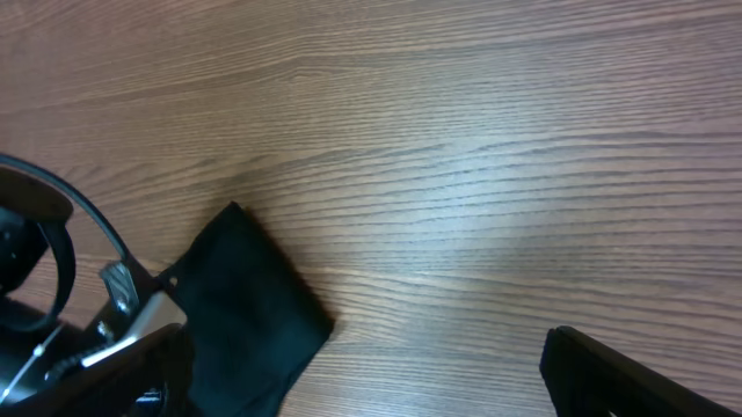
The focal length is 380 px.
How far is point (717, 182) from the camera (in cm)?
28.2
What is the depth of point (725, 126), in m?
0.281
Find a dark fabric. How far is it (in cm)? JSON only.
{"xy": [259, 328], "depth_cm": 38.3}
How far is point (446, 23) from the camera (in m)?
0.349
